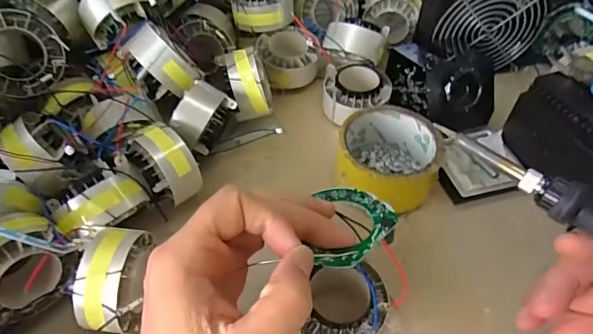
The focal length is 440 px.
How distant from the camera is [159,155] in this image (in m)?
0.332

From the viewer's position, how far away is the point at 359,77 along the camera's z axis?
16.99 inches

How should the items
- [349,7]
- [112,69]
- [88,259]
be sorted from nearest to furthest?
[88,259], [112,69], [349,7]

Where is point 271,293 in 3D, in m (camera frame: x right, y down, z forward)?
(-0.011, 0.056, 0.195)

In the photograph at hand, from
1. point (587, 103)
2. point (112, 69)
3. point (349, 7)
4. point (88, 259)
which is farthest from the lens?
point (349, 7)

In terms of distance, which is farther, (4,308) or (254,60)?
(254,60)

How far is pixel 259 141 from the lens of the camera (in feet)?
1.410

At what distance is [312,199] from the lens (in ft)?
0.869

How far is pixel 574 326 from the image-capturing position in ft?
0.845

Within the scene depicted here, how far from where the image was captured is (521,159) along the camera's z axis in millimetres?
388

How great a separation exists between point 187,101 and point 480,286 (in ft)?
0.893

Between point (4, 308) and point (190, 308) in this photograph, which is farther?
point (4, 308)

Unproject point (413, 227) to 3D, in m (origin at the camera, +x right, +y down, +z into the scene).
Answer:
(0.096, 0.050, 0.365)

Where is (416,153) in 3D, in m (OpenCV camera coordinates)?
(0.109, -0.012, 0.405)

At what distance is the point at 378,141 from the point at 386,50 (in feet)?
0.327

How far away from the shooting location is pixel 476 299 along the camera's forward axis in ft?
1.062

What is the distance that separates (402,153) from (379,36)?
0.405 feet

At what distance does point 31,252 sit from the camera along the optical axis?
0.281 meters

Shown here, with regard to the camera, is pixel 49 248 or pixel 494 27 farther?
pixel 494 27

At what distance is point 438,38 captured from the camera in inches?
17.38

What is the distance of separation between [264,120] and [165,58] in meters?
0.119

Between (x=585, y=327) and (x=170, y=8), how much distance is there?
0.425m

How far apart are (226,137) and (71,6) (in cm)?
17.7
